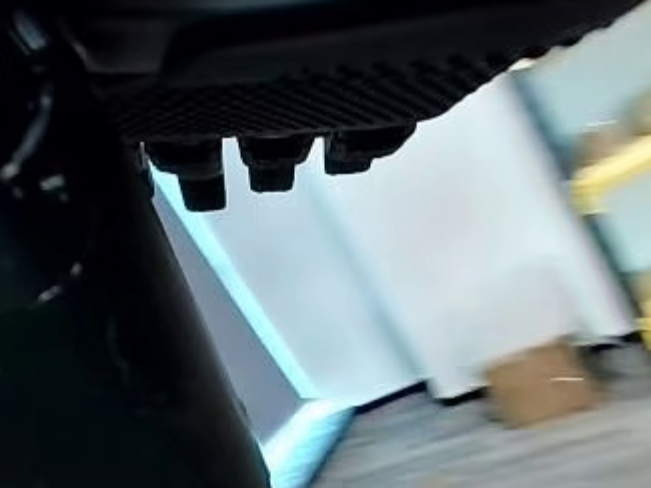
Q1. Compute the depth of pixel (x=145, y=199) in camera coordinates. (in centimeters)
A1. 6.7

Q2. How far back from the lens is pixel (x=625, y=431) (centimeters)?
A2. 150.3

Q3. Which is closer to where the photo was taken from, pixel (x=79, y=413) or pixel (x=619, y=455)?
A3. pixel (x=79, y=413)

Q4. Now determine: pixel (x=63, y=479) or pixel (x=519, y=467), which is farther from the camera?
A4. pixel (x=519, y=467)

Q5. Where along the depth axis is pixel (x=193, y=113), counting from the camera (centimeters)?
A5. 7.0

